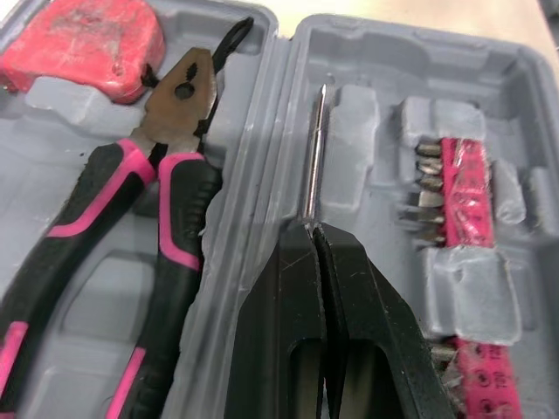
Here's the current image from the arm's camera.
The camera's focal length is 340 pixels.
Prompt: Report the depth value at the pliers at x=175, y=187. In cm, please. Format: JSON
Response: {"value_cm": 12.3}

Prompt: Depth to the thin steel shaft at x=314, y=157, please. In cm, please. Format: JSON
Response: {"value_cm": 13.8}

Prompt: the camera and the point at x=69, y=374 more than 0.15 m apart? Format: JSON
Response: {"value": false}

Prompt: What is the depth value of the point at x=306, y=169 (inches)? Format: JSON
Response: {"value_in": 5.3}

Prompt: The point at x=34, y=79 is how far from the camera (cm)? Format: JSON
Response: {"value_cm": 14.4}

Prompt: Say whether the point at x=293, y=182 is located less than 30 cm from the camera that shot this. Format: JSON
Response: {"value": true}

